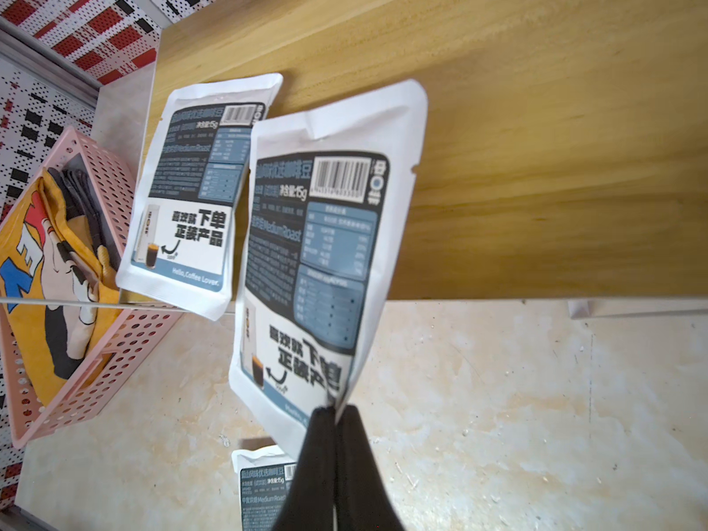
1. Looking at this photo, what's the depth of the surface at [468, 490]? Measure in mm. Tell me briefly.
The depth at the surface at [468, 490] is 245 mm.
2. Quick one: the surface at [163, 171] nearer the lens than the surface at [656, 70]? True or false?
false
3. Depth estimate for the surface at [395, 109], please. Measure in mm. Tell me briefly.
The depth at the surface at [395, 109] is 85 mm.
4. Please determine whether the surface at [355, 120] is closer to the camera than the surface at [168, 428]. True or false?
true
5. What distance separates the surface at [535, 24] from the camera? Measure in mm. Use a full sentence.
Looking through the camera, the surface at [535, 24] is about 126 mm away.
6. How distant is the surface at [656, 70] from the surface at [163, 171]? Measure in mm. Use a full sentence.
As the crow flies, the surface at [163, 171] to the surface at [656, 70] is 232 mm.
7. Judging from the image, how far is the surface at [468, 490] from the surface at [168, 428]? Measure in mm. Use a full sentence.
Taking depth into account, the surface at [468, 490] and the surface at [168, 428] are 343 mm apart.
